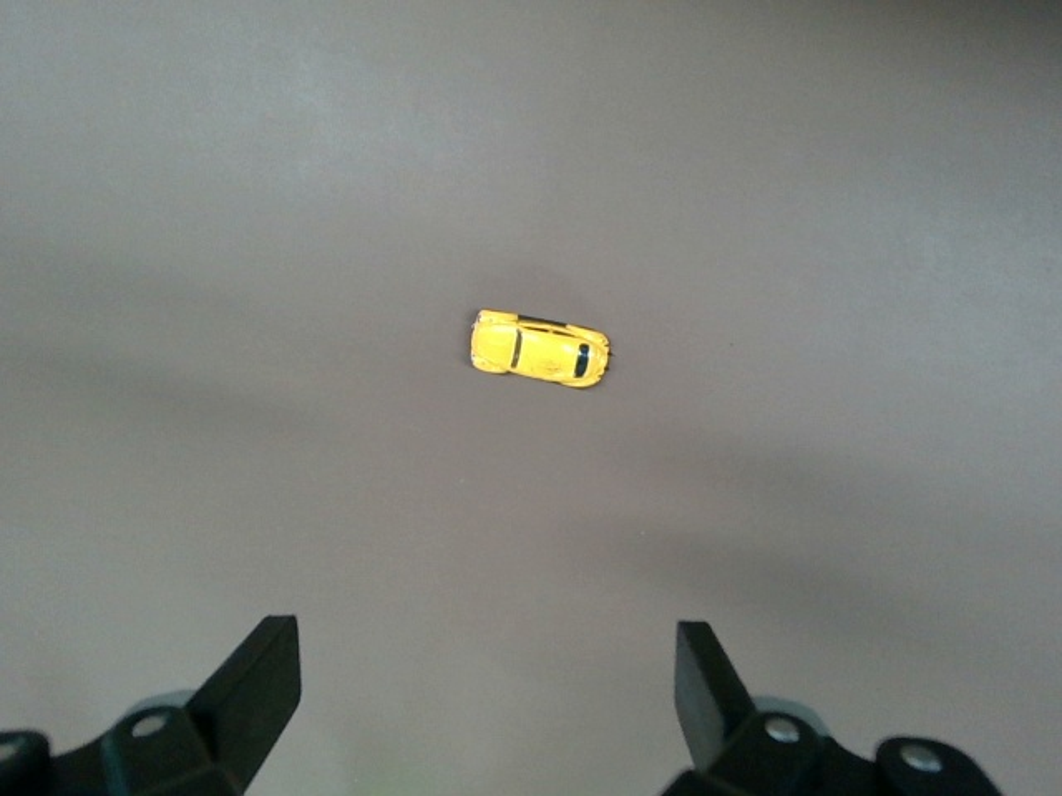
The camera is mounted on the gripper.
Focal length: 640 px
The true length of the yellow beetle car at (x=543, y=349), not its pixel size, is 10.5 cm.
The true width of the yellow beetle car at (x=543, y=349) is 4.4 cm.
